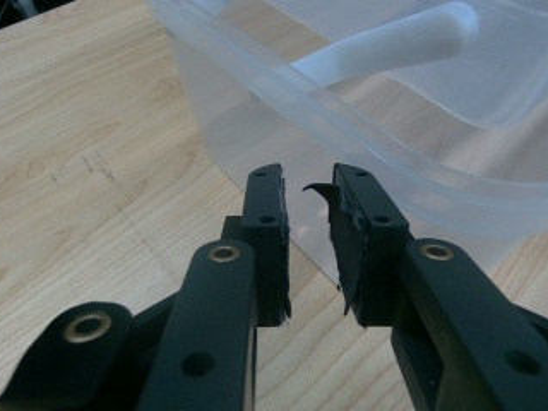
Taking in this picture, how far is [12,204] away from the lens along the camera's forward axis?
21.7cm

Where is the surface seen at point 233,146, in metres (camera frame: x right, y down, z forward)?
(-0.021, -0.031, 0.197)

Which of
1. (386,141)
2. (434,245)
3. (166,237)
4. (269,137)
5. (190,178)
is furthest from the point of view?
(190,178)

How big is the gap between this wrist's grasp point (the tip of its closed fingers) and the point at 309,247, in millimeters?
76

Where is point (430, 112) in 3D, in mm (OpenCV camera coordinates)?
(105, -63, 247)

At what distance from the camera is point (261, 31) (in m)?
0.303

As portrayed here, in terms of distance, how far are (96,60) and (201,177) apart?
157 millimetres

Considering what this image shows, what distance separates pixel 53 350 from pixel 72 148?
216 mm

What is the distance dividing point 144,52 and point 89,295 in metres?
0.204

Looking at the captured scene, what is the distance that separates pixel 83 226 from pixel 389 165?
0.175 meters

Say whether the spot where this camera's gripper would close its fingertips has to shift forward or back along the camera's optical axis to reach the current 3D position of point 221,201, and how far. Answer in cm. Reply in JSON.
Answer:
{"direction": "forward", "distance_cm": 9.9}

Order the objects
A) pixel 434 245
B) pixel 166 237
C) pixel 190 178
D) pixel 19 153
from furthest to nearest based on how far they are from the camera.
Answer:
pixel 19 153
pixel 190 178
pixel 166 237
pixel 434 245

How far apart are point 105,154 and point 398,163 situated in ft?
0.654

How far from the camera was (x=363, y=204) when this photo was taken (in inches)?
3.36

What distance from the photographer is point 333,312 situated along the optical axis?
169 millimetres

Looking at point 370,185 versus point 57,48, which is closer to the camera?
point 370,185

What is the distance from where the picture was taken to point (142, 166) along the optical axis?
0.228 m

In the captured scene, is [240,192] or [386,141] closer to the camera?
[386,141]

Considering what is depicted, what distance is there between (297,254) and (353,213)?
0.099 meters

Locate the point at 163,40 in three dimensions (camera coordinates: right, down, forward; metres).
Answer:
(-0.091, -0.136, 0.307)

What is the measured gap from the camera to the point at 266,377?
155 mm

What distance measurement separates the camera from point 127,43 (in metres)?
0.307

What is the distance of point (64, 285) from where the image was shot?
0.609 feet

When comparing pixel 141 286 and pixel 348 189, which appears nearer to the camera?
pixel 348 189

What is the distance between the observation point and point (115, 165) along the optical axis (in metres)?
0.230

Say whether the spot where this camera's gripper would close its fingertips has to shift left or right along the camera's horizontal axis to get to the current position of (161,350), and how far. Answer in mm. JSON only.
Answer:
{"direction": "left", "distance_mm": 29}

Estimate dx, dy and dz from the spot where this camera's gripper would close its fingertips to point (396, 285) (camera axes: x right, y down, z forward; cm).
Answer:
(1.5, 1.6, -2.9)
